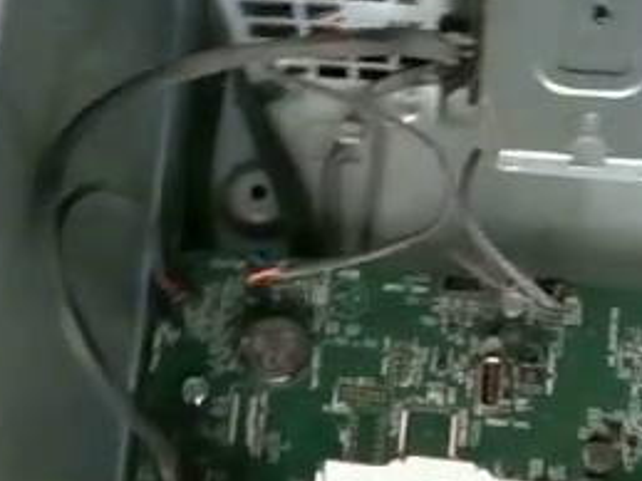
Q: Taking point (55, 244) as the reference, how far behind it is point (417, 169) in depth, in centimeters? Tell me briefly.
A: That's about 11.9 centimetres.
Q: Taking point (623, 177) as the reference, how far behind it is point (231, 259) in depth, in centimeters? Tell me briefly.
A: That's about 8.0 centimetres.
Q: Taking point (142, 420) as the reference, how far behind it is point (350, 323) in depth, in centimeters? Tell me briefly.
A: That's about 6.8 centimetres.
Q: What distance separates point (249, 435) from the camera, in centimeters? Tell me briefly.
A: 29.8 centimetres from the camera.
